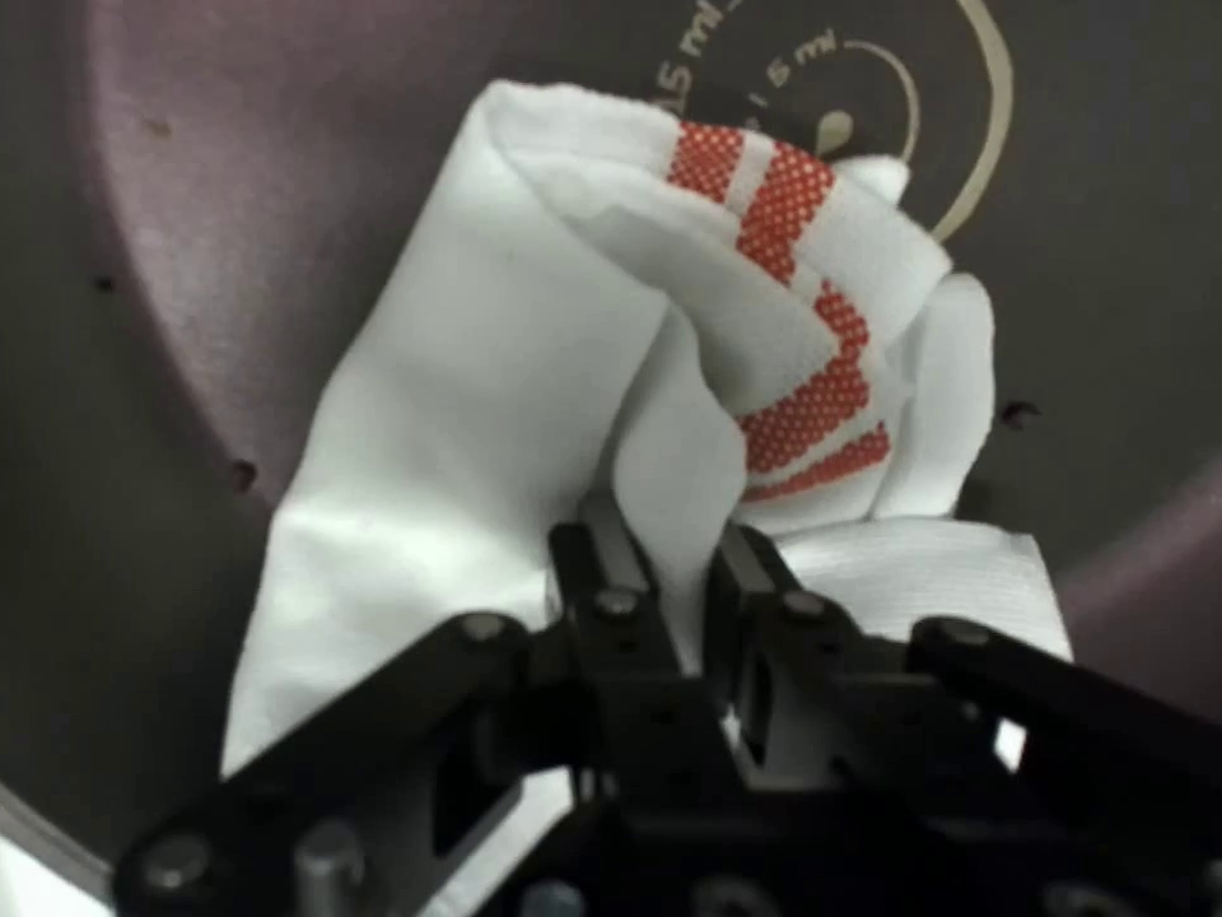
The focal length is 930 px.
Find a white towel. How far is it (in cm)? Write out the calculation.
Position in the image: (677, 329)
Opposite edges: (311, 435), (990, 337)
Apparent size = √((990 - 311)² + (435 - 337)²) = 686 px
Physical size ≈ 12.2 cm
Distance from the camera = focal length · physical size / apparent size = 930 · 12.2 / 686 = 16.5 cm
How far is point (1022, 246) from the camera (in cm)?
17.3
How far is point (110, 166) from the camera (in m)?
0.15
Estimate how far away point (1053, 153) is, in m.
0.17
